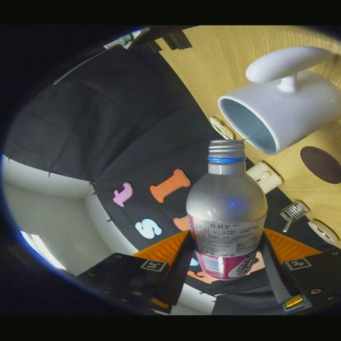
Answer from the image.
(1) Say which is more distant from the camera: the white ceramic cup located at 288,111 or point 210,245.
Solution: point 210,245
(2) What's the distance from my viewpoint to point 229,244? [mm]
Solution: 92mm
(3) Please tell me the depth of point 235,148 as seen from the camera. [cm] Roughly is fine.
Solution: 9cm
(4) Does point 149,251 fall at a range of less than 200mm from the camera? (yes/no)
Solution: yes
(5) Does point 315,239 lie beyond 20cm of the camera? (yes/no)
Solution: yes
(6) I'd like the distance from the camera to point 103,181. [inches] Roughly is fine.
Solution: 50in
